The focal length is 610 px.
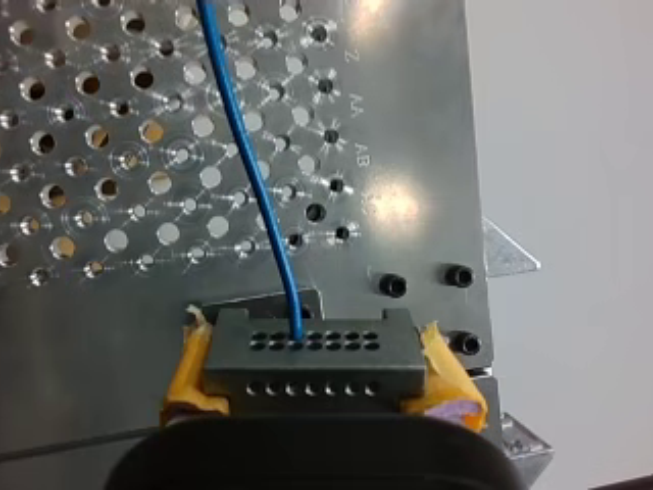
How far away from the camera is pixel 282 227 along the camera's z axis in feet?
0.823

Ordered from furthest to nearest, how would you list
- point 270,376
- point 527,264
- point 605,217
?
point 605,217
point 527,264
point 270,376

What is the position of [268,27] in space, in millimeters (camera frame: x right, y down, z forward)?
(-23, -85, 242)

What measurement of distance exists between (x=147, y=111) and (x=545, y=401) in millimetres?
246

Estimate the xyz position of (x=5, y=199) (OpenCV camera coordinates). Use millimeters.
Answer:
(-121, -17, 229)

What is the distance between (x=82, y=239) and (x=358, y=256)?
110 millimetres

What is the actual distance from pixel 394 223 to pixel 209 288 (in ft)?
0.269

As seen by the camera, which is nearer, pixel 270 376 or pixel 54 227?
pixel 270 376

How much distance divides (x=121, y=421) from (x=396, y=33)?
19.3cm

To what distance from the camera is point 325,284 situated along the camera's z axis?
256 mm

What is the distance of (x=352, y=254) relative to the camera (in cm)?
25.7

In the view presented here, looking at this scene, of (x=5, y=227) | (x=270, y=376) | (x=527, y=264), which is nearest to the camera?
(x=270, y=376)

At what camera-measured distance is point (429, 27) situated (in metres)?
0.255

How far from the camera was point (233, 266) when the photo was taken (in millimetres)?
248

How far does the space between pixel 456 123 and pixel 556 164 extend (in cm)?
7.7

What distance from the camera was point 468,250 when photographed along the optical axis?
0.267 meters

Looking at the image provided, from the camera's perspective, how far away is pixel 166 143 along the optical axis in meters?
0.239

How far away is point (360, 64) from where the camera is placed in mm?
251

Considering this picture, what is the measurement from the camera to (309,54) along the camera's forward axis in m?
0.246

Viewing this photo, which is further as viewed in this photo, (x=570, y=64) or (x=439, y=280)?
(x=570, y=64)

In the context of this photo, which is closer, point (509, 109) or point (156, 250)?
point (156, 250)

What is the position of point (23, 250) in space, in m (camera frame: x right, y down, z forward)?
(-0.116, 0.002, 0.232)

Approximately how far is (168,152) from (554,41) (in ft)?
0.626
